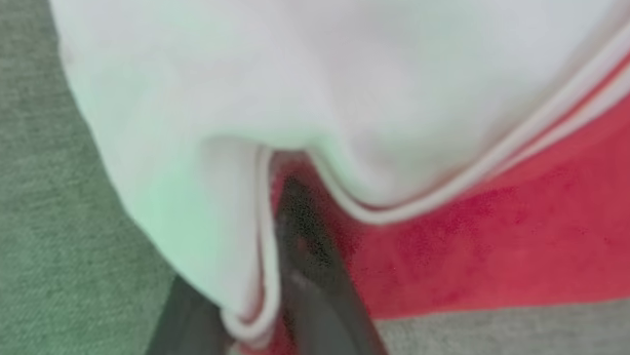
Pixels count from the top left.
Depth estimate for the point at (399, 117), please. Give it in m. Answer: Its depth is about 0.081 m.
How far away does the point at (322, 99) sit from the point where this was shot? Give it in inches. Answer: About 3.1 in.
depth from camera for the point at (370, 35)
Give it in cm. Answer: It's 7.8 cm away.
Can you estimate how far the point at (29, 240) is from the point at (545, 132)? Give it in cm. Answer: roughly 9.2 cm
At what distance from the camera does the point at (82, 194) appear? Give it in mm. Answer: 89 mm or so.
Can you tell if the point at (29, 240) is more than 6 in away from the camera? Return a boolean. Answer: false
